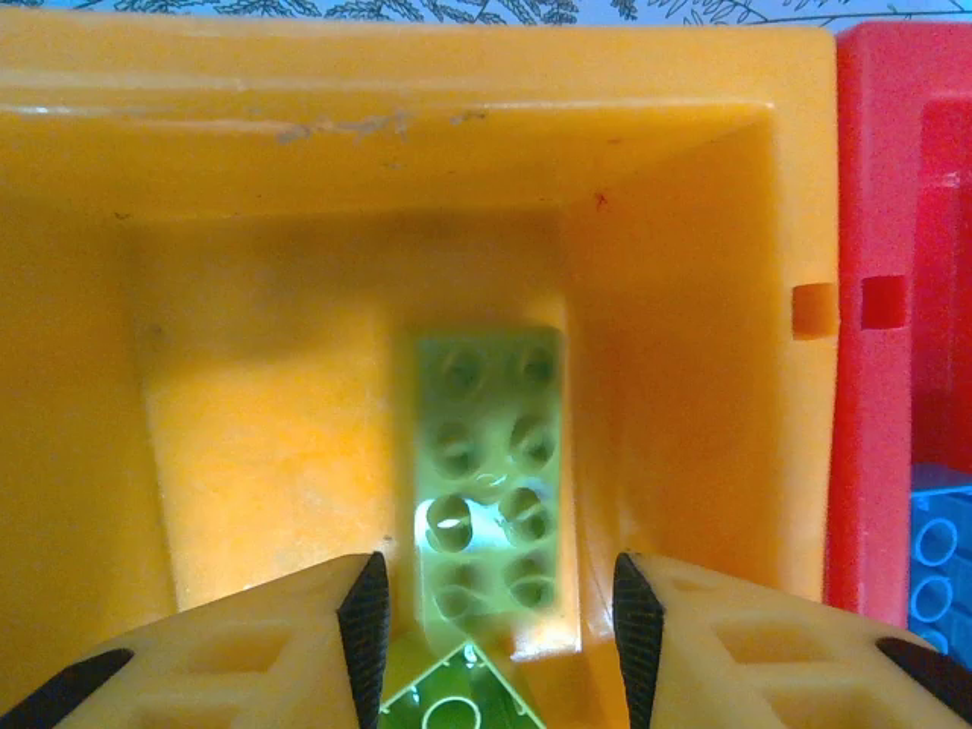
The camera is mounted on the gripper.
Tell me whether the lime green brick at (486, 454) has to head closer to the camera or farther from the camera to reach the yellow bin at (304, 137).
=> Closer.
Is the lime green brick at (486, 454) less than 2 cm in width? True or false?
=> False.
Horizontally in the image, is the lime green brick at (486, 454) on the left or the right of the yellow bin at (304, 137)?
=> Right.
